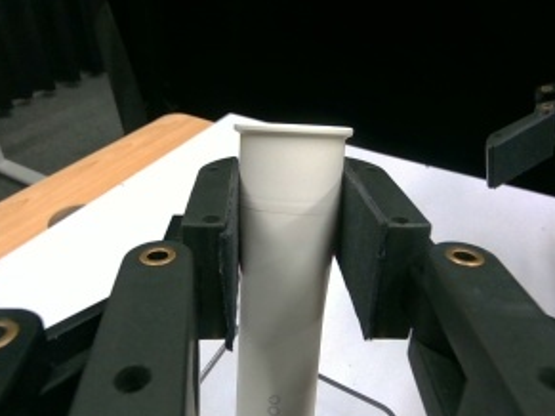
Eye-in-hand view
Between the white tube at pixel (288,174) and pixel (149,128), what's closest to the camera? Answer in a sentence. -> Comparing the white tube at pixel (288,174) and pixel (149,128), the smaller distance from the camera belongs to the white tube at pixel (288,174).
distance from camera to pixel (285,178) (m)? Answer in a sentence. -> In this image, the depth of pixel (285,178) is roughly 0.090 m.
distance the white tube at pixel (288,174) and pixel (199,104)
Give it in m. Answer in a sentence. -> From the white tube at pixel (288,174) to pixel (199,104) it is 1.138 m.
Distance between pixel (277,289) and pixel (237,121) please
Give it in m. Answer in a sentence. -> The 3D distance between pixel (277,289) and pixel (237,121) comes to 0.448 m.
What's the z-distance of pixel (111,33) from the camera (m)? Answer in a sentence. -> Pixel (111,33) lies at roughly 1.326 m from the camera.
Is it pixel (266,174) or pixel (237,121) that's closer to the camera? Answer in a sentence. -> Of pixel (266,174) and pixel (237,121), nearest the camera position is pixel (266,174).
